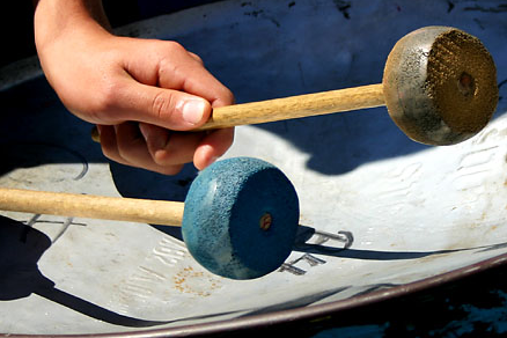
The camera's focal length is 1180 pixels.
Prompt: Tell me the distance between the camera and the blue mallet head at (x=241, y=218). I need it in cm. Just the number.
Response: 58.2

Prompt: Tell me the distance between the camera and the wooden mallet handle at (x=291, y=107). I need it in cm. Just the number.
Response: 66.8

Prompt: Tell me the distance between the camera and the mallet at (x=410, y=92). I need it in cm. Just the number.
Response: 60.7

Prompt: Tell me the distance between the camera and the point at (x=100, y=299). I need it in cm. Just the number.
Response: 71.6

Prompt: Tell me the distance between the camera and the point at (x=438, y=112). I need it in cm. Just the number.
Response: 60.6

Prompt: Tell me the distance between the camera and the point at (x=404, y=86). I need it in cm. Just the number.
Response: 61.0

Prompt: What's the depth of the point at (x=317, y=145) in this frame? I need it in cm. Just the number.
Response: 86.9

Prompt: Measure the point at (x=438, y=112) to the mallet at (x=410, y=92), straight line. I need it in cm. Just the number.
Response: 1.8

